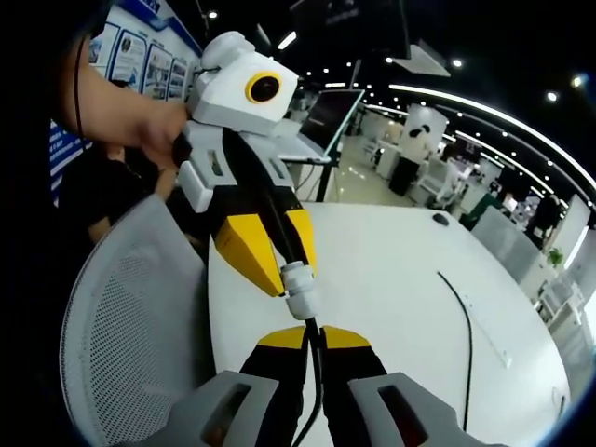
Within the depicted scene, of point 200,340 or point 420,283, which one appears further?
point 420,283

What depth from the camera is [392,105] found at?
4.66 m

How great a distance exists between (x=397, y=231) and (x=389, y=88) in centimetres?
574.0

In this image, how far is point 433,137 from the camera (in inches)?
162.43

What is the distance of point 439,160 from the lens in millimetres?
2258

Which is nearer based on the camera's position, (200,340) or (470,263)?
(200,340)

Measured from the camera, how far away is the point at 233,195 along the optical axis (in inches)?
4.16

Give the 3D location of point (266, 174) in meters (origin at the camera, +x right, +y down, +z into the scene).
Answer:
(-0.028, -0.039, 0.130)

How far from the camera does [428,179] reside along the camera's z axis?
2.50 metres

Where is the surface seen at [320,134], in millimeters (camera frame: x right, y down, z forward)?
(45, -315, 583)

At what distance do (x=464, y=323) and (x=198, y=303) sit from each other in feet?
1.88

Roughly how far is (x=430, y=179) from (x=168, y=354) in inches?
126.29

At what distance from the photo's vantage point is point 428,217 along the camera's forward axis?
2.612ft

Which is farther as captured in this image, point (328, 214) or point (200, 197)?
point (328, 214)

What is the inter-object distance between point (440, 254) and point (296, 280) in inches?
25.44

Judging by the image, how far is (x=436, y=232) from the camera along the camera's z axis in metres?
0.69

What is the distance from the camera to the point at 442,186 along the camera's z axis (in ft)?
7.43
